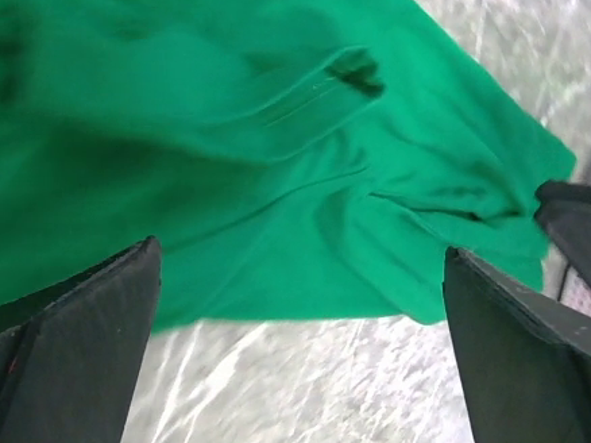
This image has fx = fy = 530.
1. If I'm looking through this camera, how far away is the surface at 402,297?
13.7 inches
2. If I'm looking through this camera, how far away is the surface at 516,22?
15.8 inches
3. If I'm looking through this camera, how far away is the surface at 343,439?
15.0 inches
